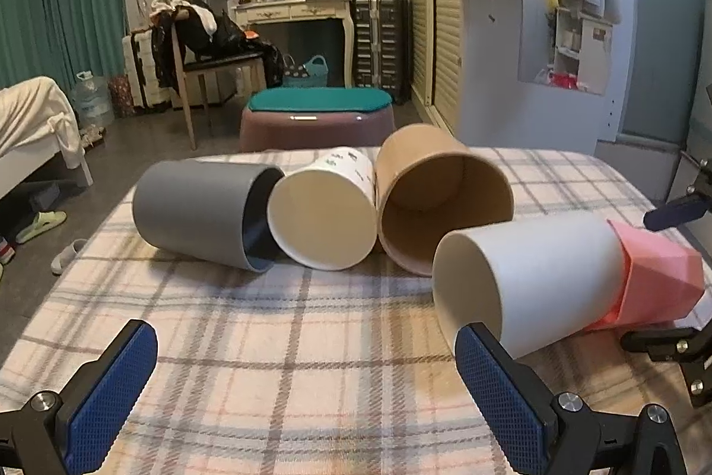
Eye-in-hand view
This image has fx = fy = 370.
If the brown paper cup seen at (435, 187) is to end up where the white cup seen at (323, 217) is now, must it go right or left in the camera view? Left
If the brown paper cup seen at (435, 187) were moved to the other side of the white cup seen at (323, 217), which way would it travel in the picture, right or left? Left
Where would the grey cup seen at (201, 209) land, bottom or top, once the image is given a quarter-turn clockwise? Top
